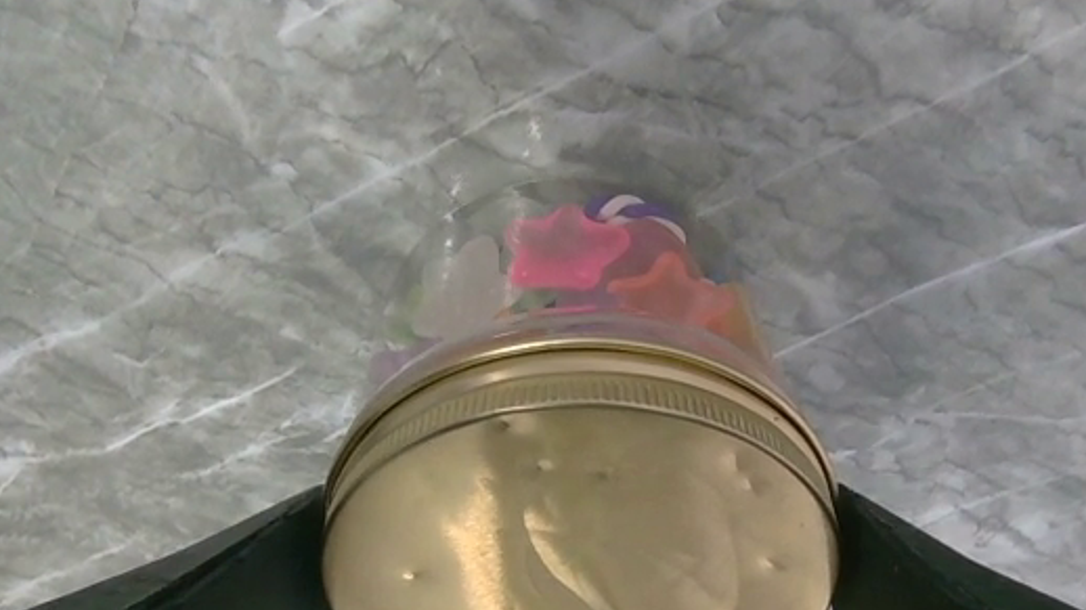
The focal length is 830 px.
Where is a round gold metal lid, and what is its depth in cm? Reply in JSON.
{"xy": [575, 533], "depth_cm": 11.9}
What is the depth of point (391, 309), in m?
0.170
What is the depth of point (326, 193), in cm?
15.8
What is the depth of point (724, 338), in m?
0.130
